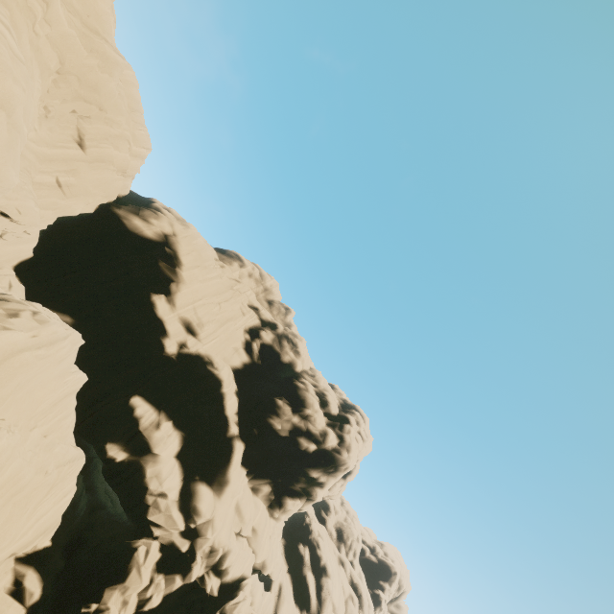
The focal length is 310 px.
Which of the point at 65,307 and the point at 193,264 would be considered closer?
the point at 65,307

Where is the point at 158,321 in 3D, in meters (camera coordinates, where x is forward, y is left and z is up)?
(26.17, 12.64, -1.27)

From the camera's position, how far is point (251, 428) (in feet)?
91.2

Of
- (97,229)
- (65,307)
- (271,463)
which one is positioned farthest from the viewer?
(271,463)

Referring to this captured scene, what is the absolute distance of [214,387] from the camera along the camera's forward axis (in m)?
27.0

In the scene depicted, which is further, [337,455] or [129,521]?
[337,455]

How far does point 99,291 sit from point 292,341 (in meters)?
22.3

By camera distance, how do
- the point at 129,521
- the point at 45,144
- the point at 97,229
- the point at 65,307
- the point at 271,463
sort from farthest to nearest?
the point at 271,463
the point at 97,229
the point at 65,307
the point at 129,521
the point at 45,144

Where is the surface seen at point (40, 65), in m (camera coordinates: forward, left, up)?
(14.15, 12.27, 11.12)

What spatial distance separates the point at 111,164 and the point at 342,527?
63.2 meters

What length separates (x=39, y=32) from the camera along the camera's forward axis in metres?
13.2

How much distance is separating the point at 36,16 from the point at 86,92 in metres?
6.59

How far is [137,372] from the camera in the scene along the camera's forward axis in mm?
24266

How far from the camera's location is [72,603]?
16125 mm

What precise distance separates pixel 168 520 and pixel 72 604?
532 centimetres

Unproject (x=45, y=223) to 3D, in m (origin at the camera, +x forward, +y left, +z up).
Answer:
(21.03, 17.91, 5.75)

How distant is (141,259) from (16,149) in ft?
52.4

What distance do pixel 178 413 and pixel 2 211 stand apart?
17.3 m

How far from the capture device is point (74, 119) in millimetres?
20312

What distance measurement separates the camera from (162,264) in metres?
26.9

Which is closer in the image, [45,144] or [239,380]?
[45,144]

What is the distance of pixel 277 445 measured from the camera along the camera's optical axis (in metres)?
29.4

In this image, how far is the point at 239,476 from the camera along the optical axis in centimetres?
2545
